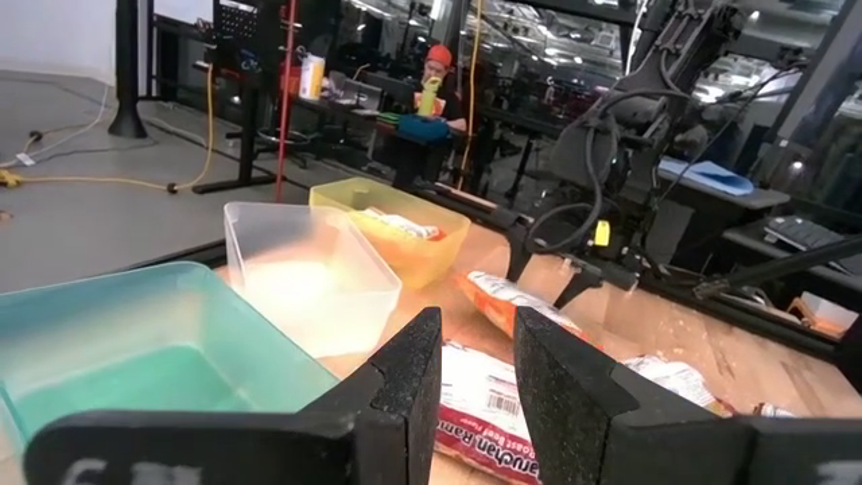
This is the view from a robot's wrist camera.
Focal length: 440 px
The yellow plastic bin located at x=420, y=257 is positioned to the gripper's left.
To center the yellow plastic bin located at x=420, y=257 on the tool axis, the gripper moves 2.8 centimeters to the left and 13.3 centimeters down.
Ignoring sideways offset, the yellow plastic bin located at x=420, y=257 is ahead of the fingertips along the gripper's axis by 38.3 centimeters.
